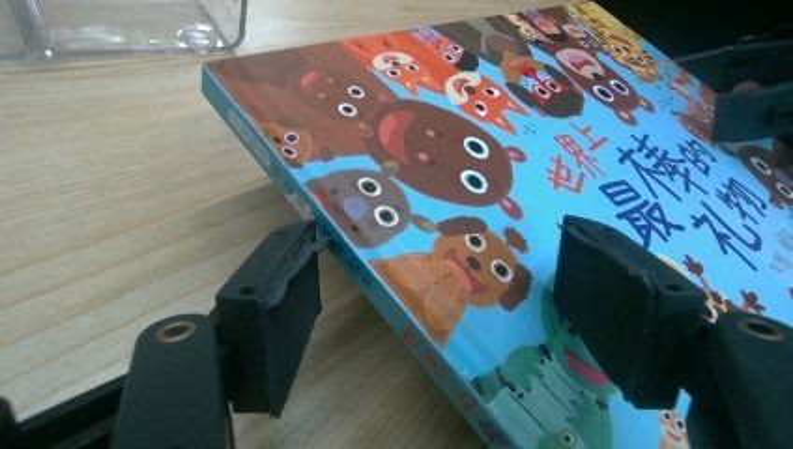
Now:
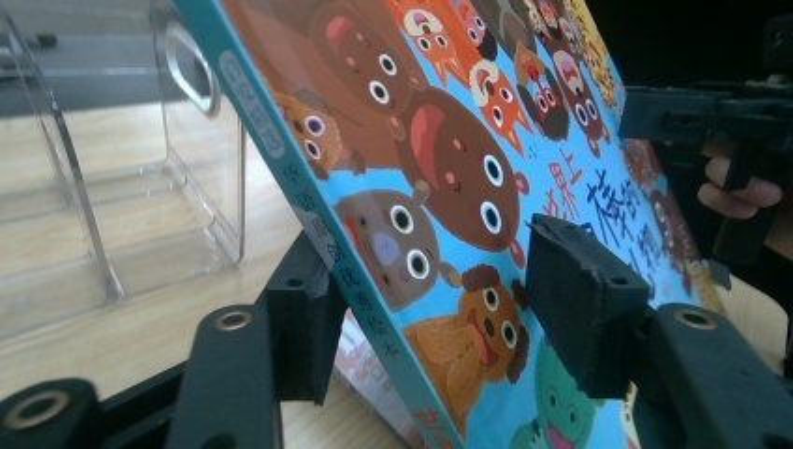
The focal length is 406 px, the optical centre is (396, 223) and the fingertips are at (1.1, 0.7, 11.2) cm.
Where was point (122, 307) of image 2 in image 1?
[54, 70]
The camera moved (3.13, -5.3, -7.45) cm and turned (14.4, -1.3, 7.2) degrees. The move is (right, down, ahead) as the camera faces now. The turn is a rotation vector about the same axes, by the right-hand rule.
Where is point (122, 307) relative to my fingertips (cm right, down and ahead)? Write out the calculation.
Match in image 1: (54, 70)
Lens distortion: small
Corrected for the turn = (54, 70) rotated by (-14.4, 1.3, -7.2) degrees = (75, 220)
Shift in y = 220 - 307 = -87 px
Pixels from centre = 220 - 223 = -3 px
Depth = (focal length · move down - pixels from centre · move ahead) / shift = (406 · (-5.3) - (-3) · (-7.45)) / (-87) = (-2151.8 - 22.35) / (-87) = -2174.15 / (-87) = 25.0 cm
Right of the camera ≈ -17.1 cm
Down from the camera ≈ 5.2 cm
Offset = (right, down, depth) - fingertips = (-17.1, 5.2, 25.0) - (1.1, 0.7, 11.2) = (-18.2, 4.5, 13.8) cm
Between the fingers? no
